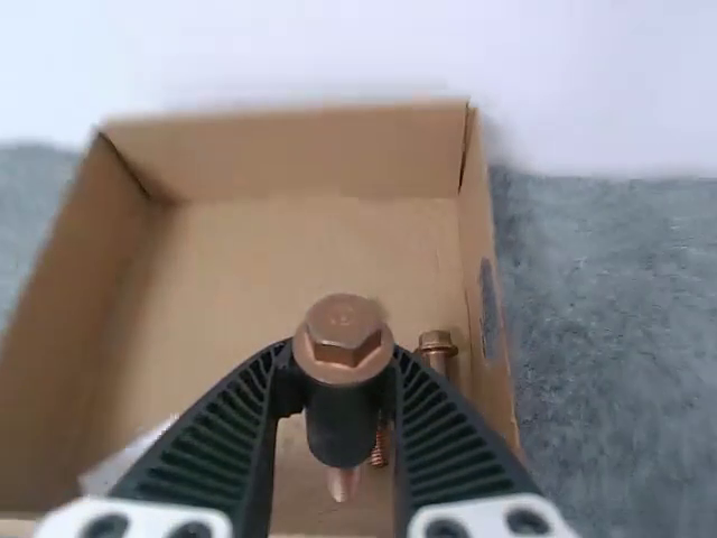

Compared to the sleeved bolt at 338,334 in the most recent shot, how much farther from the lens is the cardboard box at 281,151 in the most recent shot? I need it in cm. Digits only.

16.5

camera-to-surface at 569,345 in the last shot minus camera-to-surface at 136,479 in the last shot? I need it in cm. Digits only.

17.1

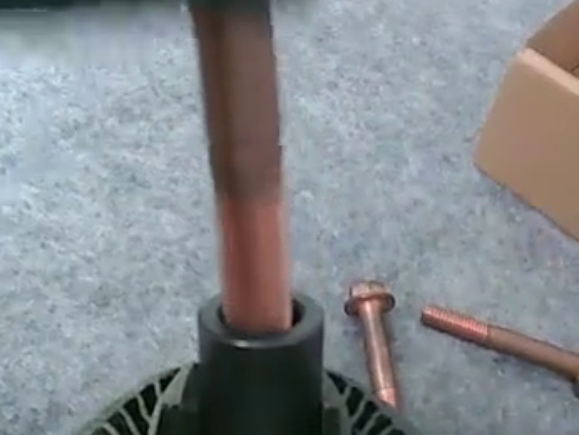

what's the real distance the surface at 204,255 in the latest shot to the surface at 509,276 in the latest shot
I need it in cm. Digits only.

13.3

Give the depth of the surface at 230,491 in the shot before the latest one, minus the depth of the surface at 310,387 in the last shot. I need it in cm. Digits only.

-3.8

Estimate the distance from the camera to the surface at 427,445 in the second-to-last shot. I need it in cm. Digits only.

9.2

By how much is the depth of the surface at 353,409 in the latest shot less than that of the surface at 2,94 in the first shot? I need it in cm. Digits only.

20.2

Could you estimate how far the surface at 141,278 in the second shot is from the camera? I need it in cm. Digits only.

31.0

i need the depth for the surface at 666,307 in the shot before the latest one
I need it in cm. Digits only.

25.8

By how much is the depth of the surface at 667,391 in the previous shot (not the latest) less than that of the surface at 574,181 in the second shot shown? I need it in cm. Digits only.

9.2

